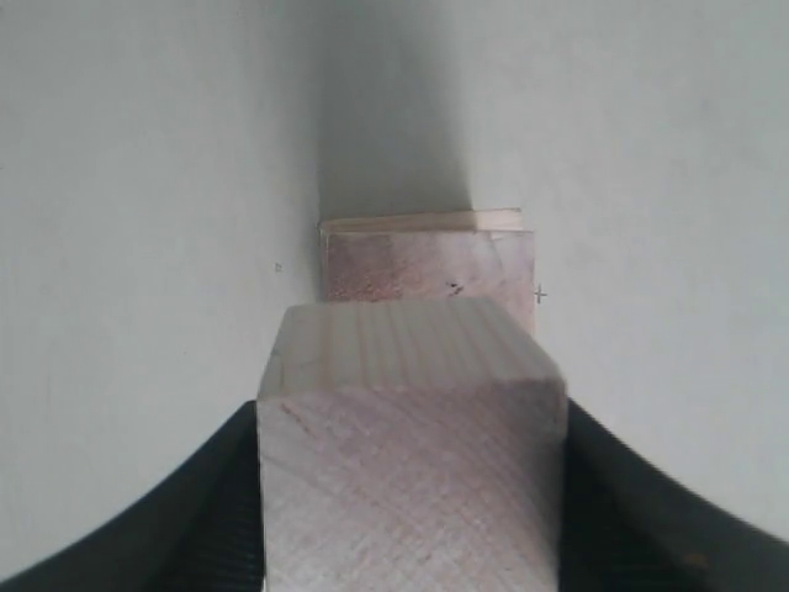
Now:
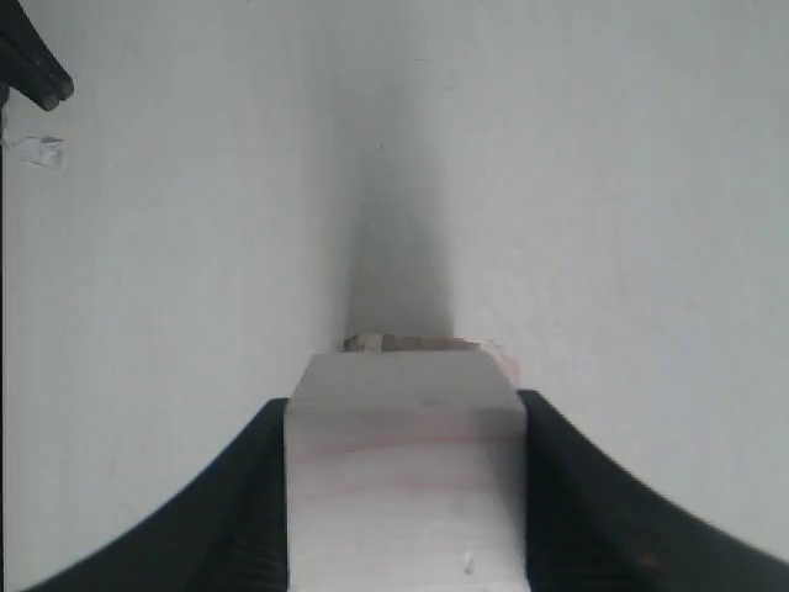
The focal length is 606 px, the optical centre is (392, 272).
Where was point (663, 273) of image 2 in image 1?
[769, 69]
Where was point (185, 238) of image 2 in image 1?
[77, 99]
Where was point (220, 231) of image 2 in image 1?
[122, 83]
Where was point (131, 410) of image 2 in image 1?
[56, 336]
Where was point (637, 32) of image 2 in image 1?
out of view
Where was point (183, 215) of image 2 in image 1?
[66, 65]
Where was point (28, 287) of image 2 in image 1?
out of view
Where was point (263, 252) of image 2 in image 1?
[189, 107]
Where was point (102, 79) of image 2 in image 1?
out of view
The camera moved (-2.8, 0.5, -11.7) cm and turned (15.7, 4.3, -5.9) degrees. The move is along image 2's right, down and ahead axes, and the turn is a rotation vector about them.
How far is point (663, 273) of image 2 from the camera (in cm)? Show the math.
Same point in image 1: (769, 69)
Lens distortion: small
Corrected for the turn = (769, 69) rotated by (-15.7, -4.3, 5.9) degrees = (704, 280)
Shift in x = 704 − 663 = 41 px
Pixels from centre = 704 − 392 = 312 px
Depth = (focal length × move right − pixels from centre × move ahead) ÷ shift = (606 × (-2.8) − 312 × (-11.7)) ÷ 41 = (-1696.8 − (-3650.4)) ÷ 41 = 1953.6 ÷ 41 = 47.6 cm
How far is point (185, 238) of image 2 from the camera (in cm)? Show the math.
Same point in image 1: (77, 99)
Lens distortion: small
Corrected for the turn = (77, 99) rotated by (-15.7, -4.3, 5.9) degrees = (44, 233)
Shift in x = 44 − 185 = -141 px
Pixels from centre = 44 − 392 = -348 px
Depth = (focal length × move right − pixels from centre × move ahead) ÷ shift = (606 × (-2.8) − (-348) × (-11.7)) ÷ (-141) = (-1696.8 − 4071.6) ÷ (-141) = -5768.4 ÷ (-141) = 40.9 cm
